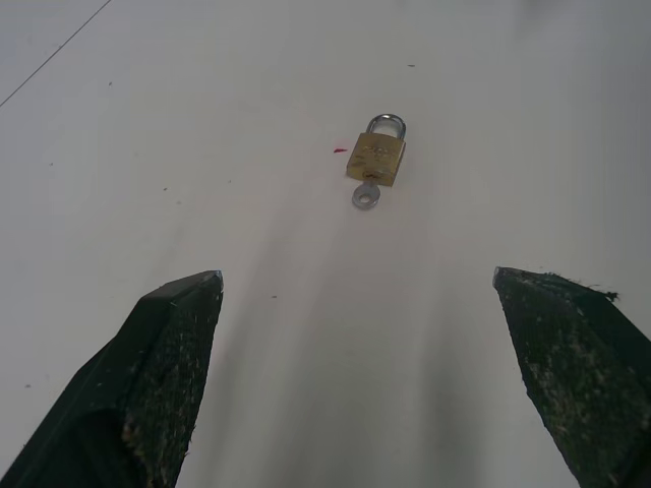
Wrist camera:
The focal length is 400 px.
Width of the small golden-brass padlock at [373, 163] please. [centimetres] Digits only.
2
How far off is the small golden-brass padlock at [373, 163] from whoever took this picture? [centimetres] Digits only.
19
